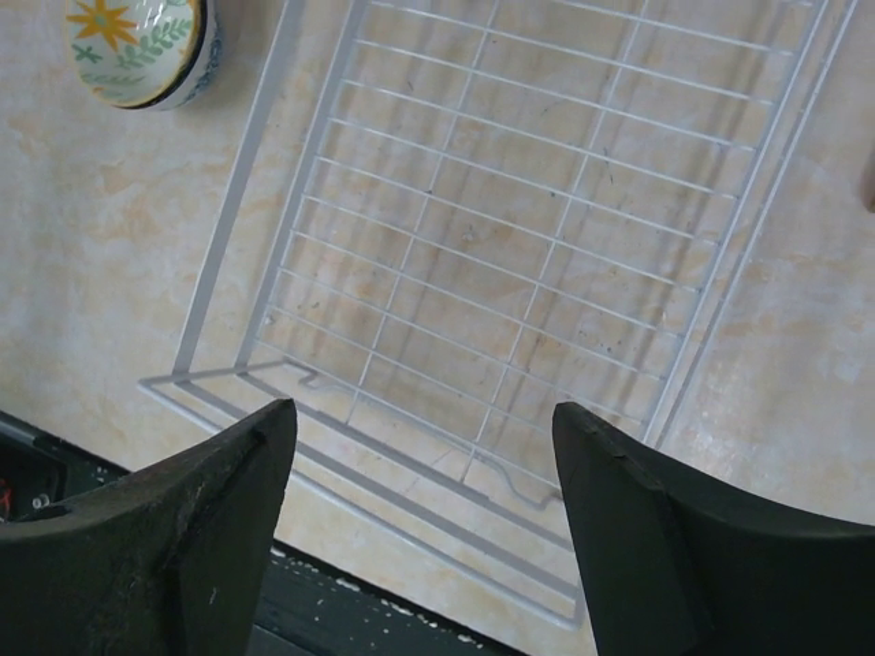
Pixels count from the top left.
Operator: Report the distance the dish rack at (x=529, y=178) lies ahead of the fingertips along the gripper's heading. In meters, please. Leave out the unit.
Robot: 0.232
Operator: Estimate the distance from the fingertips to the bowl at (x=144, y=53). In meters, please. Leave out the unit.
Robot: 0.443
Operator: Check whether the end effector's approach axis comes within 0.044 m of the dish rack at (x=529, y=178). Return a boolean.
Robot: false
